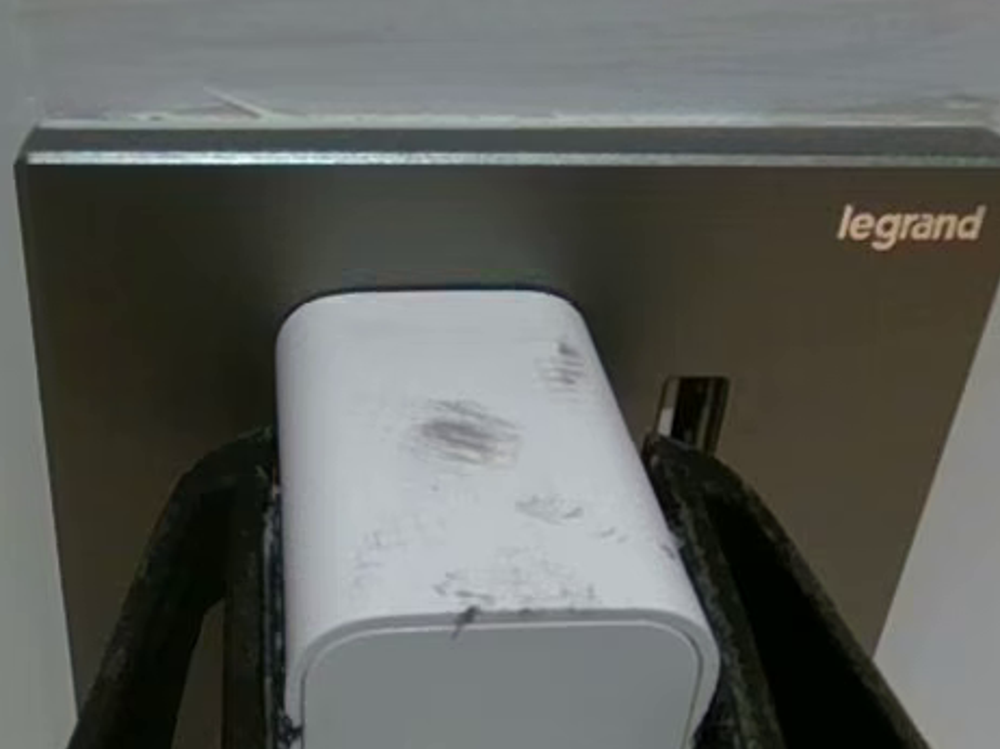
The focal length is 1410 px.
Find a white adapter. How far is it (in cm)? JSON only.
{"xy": [501, 650], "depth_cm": 9.4}
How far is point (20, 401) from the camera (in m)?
0.13
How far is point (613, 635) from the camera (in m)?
0.09
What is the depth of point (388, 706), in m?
0.10
